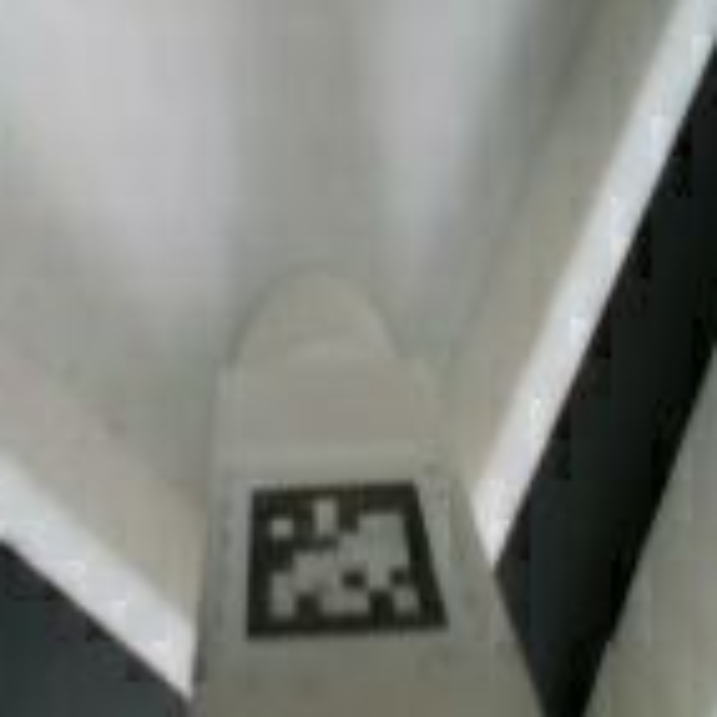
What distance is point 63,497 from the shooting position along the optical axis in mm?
118

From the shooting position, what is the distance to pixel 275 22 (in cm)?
13.6

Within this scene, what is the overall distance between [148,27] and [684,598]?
113 millimetres

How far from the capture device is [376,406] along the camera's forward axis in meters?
0.098

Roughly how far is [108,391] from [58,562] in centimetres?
2.9

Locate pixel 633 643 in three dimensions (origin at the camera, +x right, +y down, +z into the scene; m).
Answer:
(0.054, 0.032, 0.162)

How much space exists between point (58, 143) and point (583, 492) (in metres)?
0.106

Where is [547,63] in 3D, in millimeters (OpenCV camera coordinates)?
(33, -29, 143)

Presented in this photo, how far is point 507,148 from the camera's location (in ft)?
0.476

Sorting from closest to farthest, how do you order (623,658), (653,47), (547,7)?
(653,47), (547,7), (623,658)

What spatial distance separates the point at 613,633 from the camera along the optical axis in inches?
6.62

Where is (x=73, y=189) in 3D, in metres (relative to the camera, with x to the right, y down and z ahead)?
(-0.049, -0.016, 0.135)

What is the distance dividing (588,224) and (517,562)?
0.053 m

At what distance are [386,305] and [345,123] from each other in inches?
0.79

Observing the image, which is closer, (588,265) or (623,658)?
(588,265)

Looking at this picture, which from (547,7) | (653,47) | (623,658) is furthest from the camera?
(623,658)

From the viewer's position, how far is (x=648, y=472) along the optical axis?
0.535 feet

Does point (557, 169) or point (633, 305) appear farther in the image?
point (633, 305)

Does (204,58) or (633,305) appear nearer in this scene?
(204,58)

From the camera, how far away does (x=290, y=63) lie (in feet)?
0.451

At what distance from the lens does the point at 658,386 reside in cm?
16.0

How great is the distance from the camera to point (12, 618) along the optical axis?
0.147 metres

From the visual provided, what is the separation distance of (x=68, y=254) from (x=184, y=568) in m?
0.038
